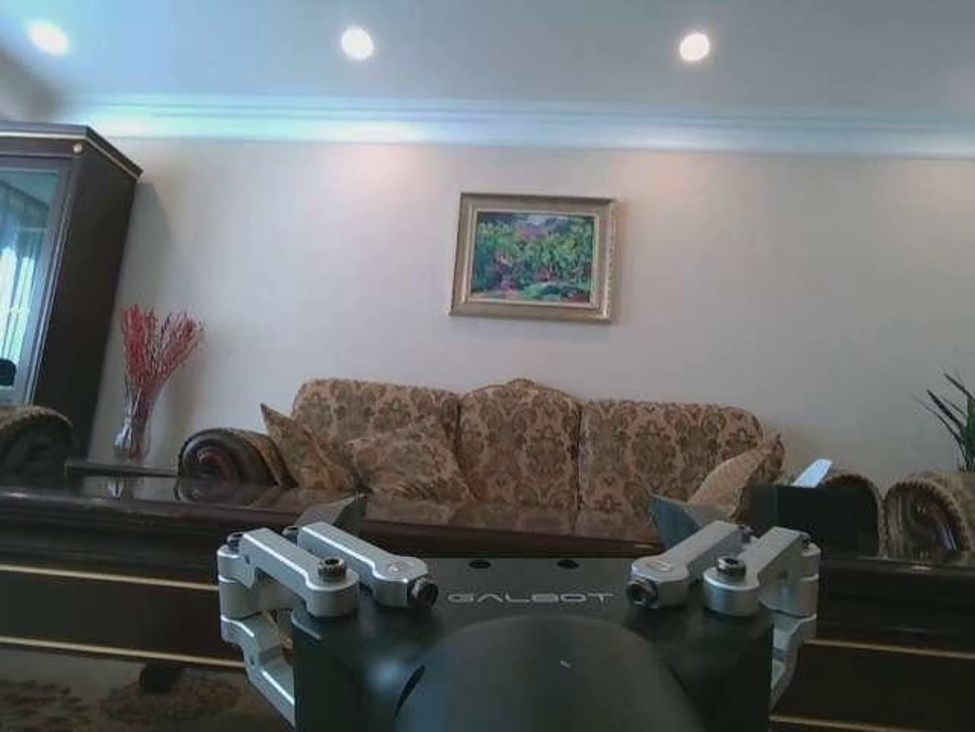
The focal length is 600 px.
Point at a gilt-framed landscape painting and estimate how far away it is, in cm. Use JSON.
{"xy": [535, 253], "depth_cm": 305.2}
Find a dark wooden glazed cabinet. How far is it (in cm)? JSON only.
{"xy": [46, 288], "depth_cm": 276.9}
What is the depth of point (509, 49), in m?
2.792
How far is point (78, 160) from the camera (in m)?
2.865
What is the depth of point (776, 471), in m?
2.062
